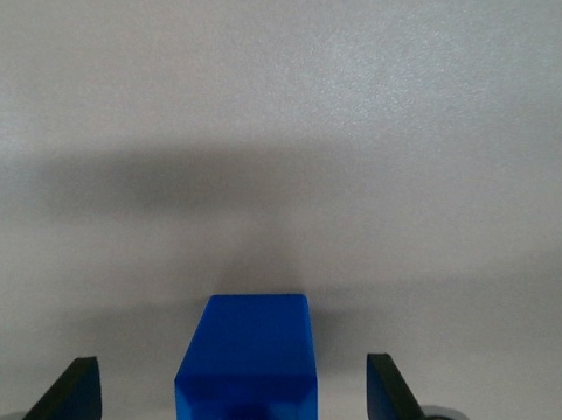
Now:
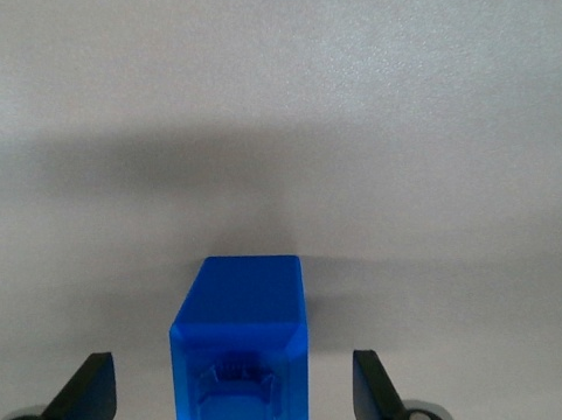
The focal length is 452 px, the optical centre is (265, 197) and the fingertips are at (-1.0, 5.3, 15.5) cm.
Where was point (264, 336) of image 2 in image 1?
[272, 388]
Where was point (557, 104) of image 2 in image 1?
[561, 129]
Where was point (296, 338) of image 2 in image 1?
[304, 389]
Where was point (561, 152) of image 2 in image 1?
out of view
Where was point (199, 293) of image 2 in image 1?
[205, 335]
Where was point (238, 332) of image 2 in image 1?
[246, 383]
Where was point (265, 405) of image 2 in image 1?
out of view
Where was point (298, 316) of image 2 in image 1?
[307, 365]
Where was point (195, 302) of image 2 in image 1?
[201, 347]
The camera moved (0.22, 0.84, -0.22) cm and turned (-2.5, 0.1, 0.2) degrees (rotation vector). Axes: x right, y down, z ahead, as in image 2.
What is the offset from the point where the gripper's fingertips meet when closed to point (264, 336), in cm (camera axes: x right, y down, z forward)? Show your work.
Same point in image 1: (272, 388)
Lens distortion: small
With the camera's turn undone = (272, 388) rotated by (2.5, -0.1, -0.2) degrees = (272, 365)
Disparity in y = 365 - 336 = 29 px
Pixels from centre = 365 - 197 = 168 px
Depth = (focal length * move down - pixels from centre * move ahead) / disparity = (452 * 0.84 - 168 * (-0.22)) / 29 = (379.68 - (-36.96)) / 29 = 416.64 / 29 = 14.4 cm
Right of the camera = (x - centre x) * depth / focal length = (264 - 265) * 14.4 / 452 = 0.0 cm
Down from the camera = (y - centre y) * depth / focal length = (336 - 197) * 14.4 / 452 = 4.4 cm
From the fingertips = (right, down, depth) - fingertips = (0.0, 4.4, 14.4) - (-1.0, 5.3, 15.5) = (1.0, -0.9, -1.1) cm
Between the fingers? yes
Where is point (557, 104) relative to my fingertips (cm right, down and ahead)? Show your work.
Same point in image 1: (561, 129)
Lens distortion: small
With the camera's turn undone = (561, 129) rotated by (2.5, -0.1, -0.2) degrees = (562, 108)
Disparity in x = 562 - 557 = 5 px, too small to triangulate
Depth by eye ≈ 19.4 cm
Right of the camera ≈ 12.7 cm
Down from the camera ≈ -4.1 cm
From the fingertips = (right, down, depth) - fingertips = (12.7, -4.1, 19.4) - (-1.0, 5.3, 15.5) = (13.7, -9.4, 3.9) cm
Between the fingers? no
